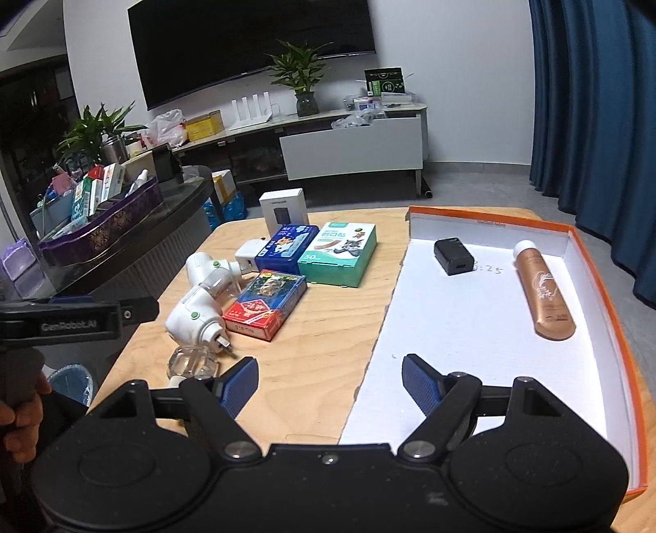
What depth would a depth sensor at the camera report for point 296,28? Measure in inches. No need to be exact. 44 in
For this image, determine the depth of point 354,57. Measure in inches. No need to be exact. 50 in
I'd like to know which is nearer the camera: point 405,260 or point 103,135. Point 405,260
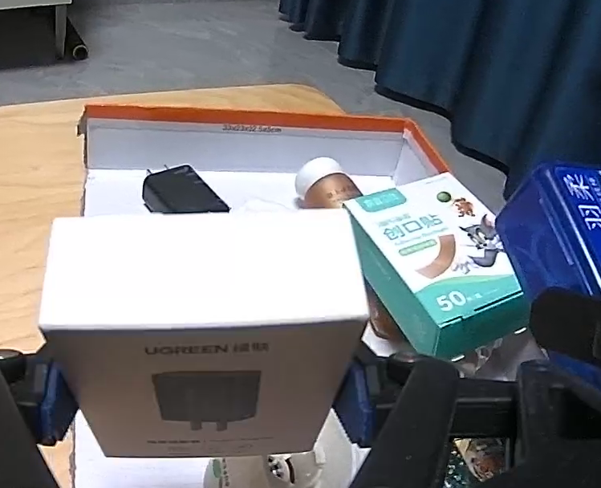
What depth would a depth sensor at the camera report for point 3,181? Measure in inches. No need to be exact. 14 in
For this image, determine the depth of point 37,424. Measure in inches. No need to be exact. 4 in
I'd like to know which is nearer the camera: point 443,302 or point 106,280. Point 106,280
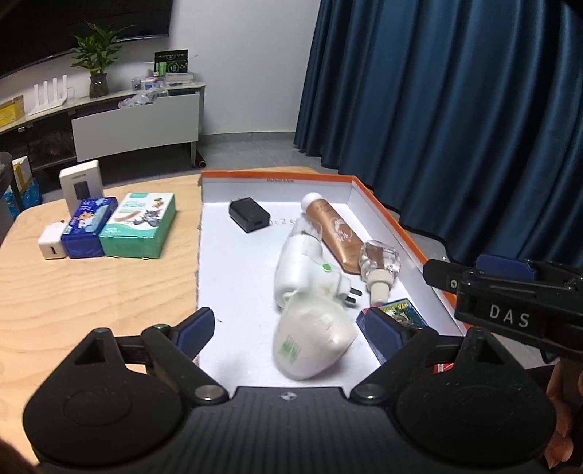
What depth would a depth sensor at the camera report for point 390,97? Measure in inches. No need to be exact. 43 in
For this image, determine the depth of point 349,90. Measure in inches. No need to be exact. 50 in
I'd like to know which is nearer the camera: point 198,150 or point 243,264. Point 243,264
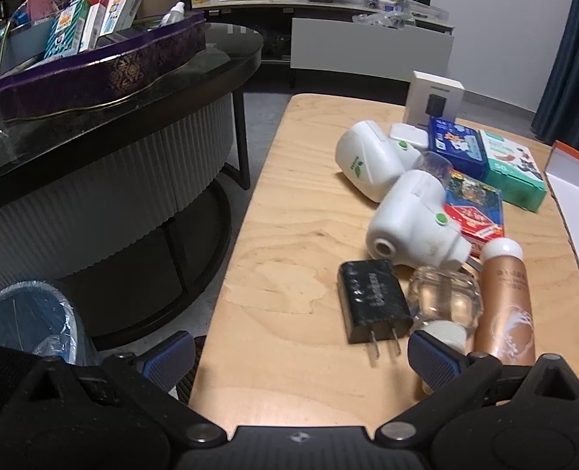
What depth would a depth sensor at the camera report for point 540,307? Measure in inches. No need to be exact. 8 in
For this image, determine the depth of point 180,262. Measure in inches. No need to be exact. 22 in
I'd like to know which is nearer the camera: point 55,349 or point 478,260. Point 478,260
